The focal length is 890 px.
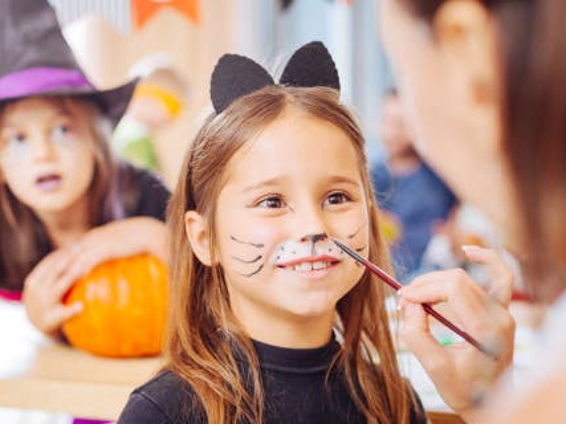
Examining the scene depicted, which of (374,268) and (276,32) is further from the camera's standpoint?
(276,32)

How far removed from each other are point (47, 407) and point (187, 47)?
3253 millimetres

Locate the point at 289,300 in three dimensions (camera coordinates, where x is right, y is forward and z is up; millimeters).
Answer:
(7, 882, -87)

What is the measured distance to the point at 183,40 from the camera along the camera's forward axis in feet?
13.5

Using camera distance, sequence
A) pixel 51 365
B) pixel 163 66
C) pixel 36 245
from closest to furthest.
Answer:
1. pixel 51 365
2. pixel 36 245
3. pixel 163 66

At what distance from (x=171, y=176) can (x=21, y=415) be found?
2241mm

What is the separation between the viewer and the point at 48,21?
56.6 inches

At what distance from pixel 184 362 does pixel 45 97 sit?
0.66 meters

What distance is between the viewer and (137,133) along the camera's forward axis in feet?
8.43

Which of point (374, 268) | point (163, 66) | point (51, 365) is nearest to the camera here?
point (374, 268)

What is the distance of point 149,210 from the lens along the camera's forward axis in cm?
153

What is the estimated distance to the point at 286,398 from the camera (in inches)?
35.7

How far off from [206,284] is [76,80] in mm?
594

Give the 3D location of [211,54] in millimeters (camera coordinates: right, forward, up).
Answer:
(-334, 4154, 734)

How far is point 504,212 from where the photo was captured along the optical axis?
1.69ft

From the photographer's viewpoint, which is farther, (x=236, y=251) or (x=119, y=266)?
(x=119, y=266)

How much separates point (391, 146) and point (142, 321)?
6.61 ft

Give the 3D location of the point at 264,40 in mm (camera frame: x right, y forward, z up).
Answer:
(-85, 4058, 782)

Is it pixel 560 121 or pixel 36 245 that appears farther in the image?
pixel 36 245

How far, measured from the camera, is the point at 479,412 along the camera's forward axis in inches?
33.1

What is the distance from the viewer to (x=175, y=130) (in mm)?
3967

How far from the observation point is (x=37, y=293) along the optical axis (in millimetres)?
1257

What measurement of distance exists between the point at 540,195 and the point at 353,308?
600mm
